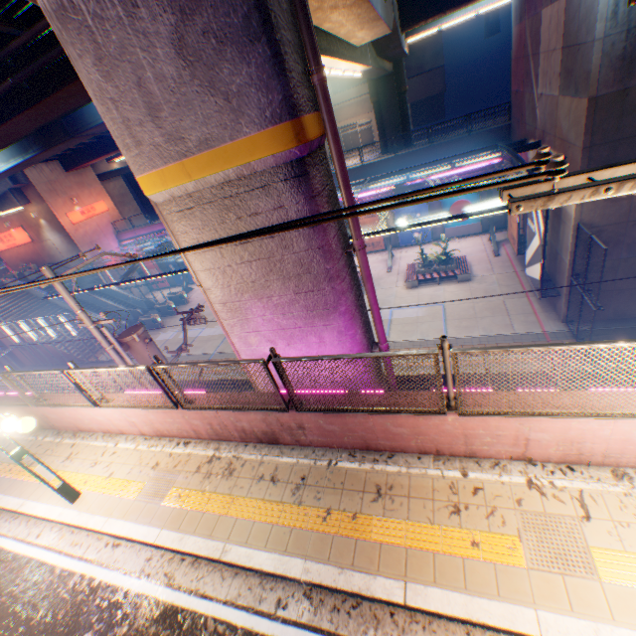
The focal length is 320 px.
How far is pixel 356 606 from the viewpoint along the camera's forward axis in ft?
13.3

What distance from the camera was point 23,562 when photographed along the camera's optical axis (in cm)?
605

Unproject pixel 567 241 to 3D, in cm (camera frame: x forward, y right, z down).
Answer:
(1307, 1027, -312)

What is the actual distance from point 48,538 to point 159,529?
2800mm

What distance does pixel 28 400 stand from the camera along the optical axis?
26.9ft

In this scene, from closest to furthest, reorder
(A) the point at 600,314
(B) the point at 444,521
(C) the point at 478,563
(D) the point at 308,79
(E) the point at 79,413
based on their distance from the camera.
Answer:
(C) the point at 478,563
(B) the point at 444,521
(D) the point at 308,79
(E) the point at 79,413
(A) the point at 600,314

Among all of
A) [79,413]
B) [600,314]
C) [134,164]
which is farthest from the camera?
[600,314]

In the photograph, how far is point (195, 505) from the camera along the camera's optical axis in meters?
5.73

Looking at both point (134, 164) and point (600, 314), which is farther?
point (600, 314)

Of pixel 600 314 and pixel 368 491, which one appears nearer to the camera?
pixel 368 491

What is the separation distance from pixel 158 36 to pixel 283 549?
23.9ft

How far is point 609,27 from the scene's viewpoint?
30.7ft

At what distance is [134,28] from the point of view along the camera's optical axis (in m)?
4.18

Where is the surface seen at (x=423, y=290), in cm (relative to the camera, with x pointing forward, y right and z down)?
(2067, 688, -178)

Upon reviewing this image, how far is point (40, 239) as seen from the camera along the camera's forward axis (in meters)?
32.1

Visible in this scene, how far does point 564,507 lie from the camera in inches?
162

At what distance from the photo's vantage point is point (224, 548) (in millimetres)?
4965

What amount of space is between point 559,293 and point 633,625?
47.7 feet

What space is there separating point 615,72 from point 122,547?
699 inches

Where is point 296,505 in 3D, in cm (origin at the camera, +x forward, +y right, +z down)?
(517, -35, 305)

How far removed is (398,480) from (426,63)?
4482 centimetres

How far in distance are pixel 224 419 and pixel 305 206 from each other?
4.30 metres

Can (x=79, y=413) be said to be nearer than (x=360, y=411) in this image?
No
